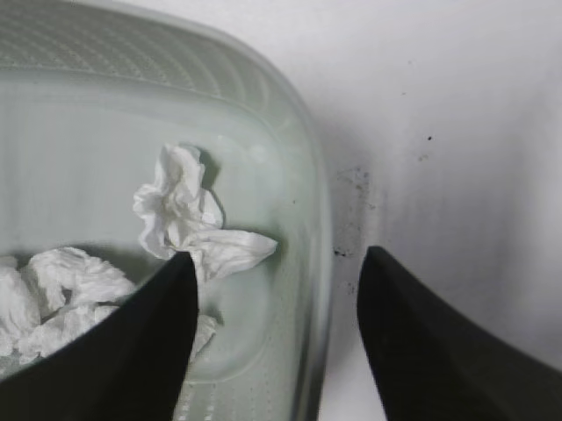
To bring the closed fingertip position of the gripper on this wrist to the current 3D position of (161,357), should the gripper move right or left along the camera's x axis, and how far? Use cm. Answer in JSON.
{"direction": "left", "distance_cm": 2.4}

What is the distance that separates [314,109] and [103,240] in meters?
0.108

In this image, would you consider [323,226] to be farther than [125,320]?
Yes

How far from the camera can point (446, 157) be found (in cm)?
16.0

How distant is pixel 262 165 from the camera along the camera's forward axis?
6.88 inches

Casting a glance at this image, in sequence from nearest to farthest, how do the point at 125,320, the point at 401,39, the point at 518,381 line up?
1. the point at 518,381
2. the point at 125,320
3. the point at 401,39

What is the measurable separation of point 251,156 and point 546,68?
0.111 m

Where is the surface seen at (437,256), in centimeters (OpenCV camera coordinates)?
(6.0, 2.4, 16.7)

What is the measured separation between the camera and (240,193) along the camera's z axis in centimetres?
17.9

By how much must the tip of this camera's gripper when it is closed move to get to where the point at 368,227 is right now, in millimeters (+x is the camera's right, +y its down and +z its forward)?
(34, -13, 46)

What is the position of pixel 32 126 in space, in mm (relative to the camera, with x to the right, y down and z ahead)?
(-105, -29, 183)

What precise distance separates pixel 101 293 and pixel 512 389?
0.168 m

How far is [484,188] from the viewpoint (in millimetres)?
161

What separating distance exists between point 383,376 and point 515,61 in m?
0.118

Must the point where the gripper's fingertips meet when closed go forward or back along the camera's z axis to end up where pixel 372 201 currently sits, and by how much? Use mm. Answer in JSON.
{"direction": "forward", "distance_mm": 45}

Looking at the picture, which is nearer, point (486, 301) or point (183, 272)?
point (183, 272)

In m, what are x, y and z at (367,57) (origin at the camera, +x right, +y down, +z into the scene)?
(0.031, -0.050, 0.157)

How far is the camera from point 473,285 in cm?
16.7

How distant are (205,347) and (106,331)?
113mm

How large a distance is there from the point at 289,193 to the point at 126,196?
0.230 feet

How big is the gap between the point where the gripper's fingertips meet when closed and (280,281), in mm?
61

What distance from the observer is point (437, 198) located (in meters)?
0.163

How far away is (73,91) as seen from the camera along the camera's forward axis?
174mm

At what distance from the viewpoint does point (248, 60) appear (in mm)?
159

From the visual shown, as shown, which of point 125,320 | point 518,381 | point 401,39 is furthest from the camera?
point 401,39

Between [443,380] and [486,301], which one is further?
[486,301]

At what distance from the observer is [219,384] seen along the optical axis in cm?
19.0
